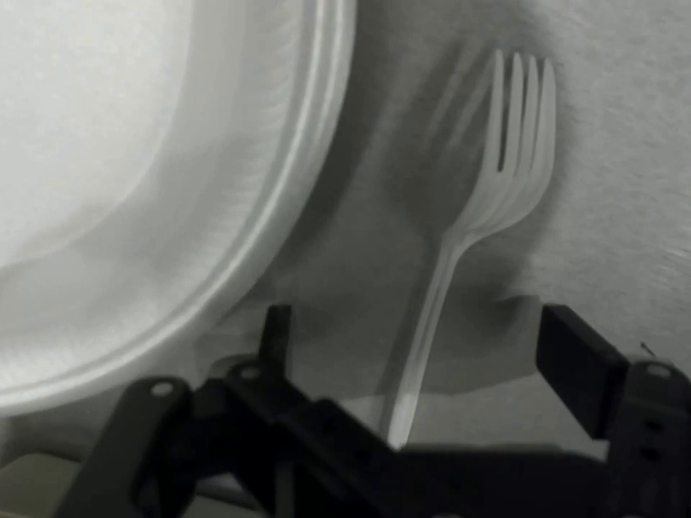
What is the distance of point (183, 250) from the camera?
130mm

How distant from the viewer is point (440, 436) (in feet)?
0.65

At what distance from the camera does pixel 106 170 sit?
5.40 inches

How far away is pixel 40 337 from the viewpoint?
0.14 m

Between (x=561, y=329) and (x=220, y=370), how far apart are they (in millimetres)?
106

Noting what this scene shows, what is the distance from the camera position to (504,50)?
5.41 inches

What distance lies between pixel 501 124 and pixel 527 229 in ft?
0.12

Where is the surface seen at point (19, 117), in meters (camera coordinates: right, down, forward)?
(-0.083, -0.036, 0.130)

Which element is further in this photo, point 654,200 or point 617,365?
point 654,200

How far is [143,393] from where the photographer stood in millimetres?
107

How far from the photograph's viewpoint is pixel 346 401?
0.612ft

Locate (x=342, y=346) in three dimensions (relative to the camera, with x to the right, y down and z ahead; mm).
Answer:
(-1, 29, 176)

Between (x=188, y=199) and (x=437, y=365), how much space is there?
4.00 inches

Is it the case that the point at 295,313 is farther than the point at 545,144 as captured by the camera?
Yes

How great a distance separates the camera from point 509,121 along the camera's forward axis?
14.2 cm

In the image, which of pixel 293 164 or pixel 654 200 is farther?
pixel 654 200

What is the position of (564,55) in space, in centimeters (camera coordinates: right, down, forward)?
(5.6, -5.2, 13.9)

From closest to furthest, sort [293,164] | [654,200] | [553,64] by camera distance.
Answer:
[293,164] < [553,64] < [654,200]

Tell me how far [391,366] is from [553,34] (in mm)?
110

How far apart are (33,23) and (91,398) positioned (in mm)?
119

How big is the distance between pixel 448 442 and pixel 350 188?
4.23 inches

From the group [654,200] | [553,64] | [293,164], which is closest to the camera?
[293,164]

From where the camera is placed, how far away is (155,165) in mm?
136
